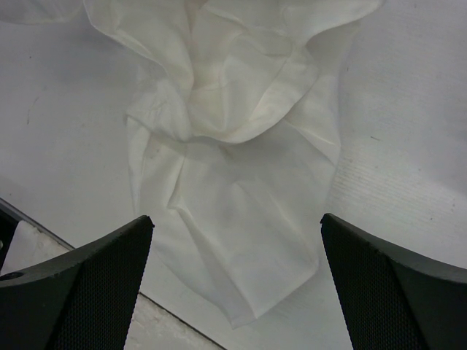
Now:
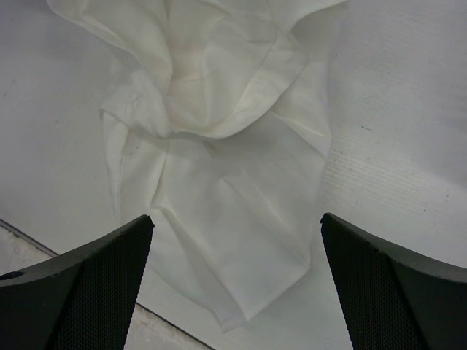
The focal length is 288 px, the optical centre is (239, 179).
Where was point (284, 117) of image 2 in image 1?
[296, 126]
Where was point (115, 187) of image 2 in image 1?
[136, 187]
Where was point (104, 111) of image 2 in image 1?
[129, 116]
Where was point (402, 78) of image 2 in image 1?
[410, 91]
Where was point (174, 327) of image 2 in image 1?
[184, 324]
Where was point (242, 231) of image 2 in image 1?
[253, 233]
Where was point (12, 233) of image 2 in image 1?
[36, 228]
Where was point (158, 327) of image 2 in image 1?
[170, 323]
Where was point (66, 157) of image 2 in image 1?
[89, 159]
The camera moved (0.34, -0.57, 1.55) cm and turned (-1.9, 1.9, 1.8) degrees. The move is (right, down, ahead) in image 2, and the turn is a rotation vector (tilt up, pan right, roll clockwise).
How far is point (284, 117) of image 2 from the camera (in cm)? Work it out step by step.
In image 1: (296, 126)
Lens distortion: small
Without the rotation = (296, 126) rotated by (1.9, -1.9, -1.8) degrees = (285, 115)
Disparity in y = 115 − 117 = -2 px, too small to triangulate
Depth ≈ 26.5 cm
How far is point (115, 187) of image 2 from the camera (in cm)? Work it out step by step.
In image 1: (136, 187)
Lens distortion: small
Without the rotation = (136, 187) rotated by (1.9, -1.9, -1.8) degrees = (125, 181)
Disparity in x = 125 − 115 = 10 px
Pixels from centre = 125 − 239 = -114 px
Depth = (focal length × move right − pixels from centre × move ahead) ÷ disparity = (288 × 0.34 − (-114) × 1.55) ÷ 10 = (97.92 − (-176.7)) ÷ 10 = 274.62 ÷ 10 = 27.5 cm
